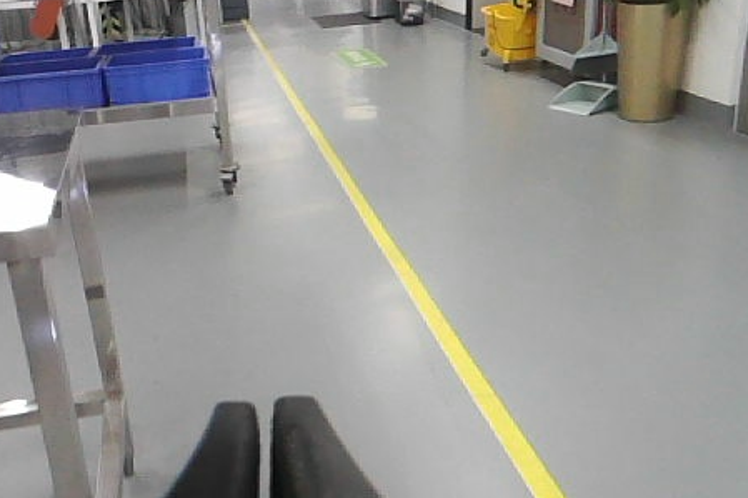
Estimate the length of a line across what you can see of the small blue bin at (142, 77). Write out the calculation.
Actual size ≈ 39.7 cm
Edges: (107, 81), (208, 71)
Size in pixels = √((208 − 107)² + (81 − 71)²) = 101 px
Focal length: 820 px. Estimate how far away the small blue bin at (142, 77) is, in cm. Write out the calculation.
Depth = focal length × actual size / size in pixels = 820 × 39.7 / 101 = 322.3 cm
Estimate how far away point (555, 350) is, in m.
2.01
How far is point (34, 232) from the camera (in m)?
0.91
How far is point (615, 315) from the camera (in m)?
2.14
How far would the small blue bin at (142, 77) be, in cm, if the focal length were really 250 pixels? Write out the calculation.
Depth = focal length × actual size / size in pixels = 250 × 39.7 / 101 = 98.3 cm
